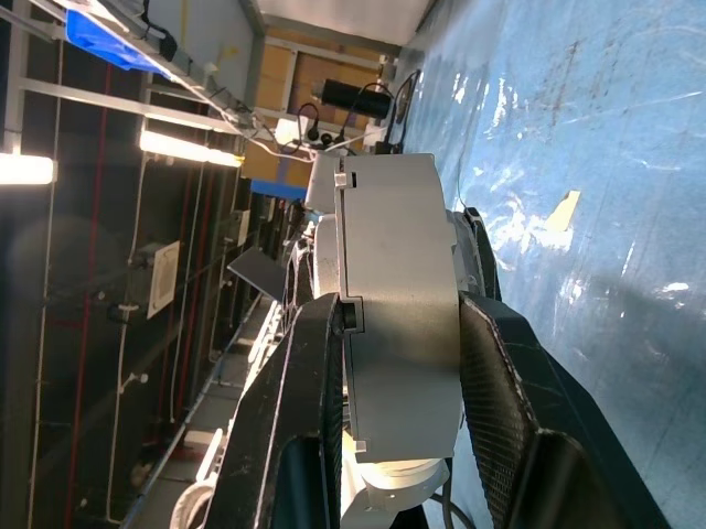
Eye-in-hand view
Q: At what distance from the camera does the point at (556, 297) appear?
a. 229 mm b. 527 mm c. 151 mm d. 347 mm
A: a.
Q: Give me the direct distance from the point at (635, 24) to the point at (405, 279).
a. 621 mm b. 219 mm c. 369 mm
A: b.
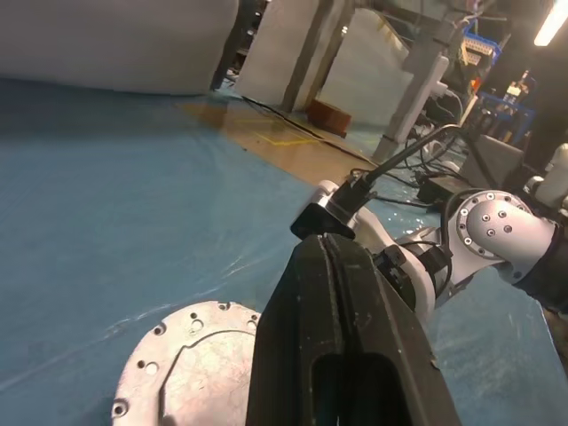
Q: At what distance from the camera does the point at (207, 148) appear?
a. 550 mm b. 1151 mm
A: a.
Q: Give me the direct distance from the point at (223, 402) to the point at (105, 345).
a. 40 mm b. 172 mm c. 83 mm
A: c.
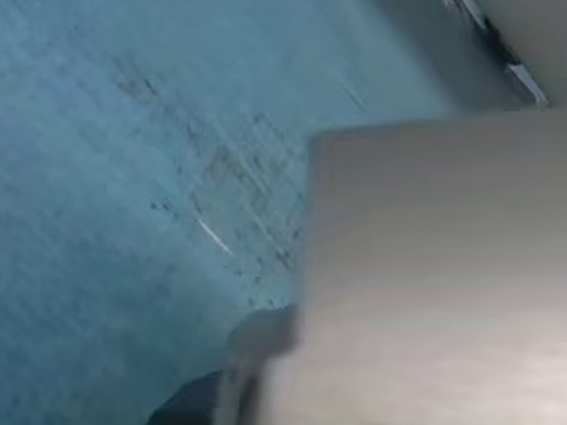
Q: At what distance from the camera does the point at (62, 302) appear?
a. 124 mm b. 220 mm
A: a.
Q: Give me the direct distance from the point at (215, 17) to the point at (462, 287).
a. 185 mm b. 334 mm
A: a.
